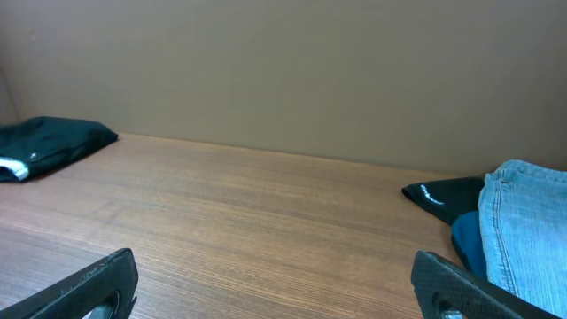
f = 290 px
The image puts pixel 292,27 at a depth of 546mm.
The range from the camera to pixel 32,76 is 784mm.
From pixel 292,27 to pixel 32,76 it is 747mm.
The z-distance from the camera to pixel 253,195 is 496mm.
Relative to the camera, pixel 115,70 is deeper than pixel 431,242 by 307mm.
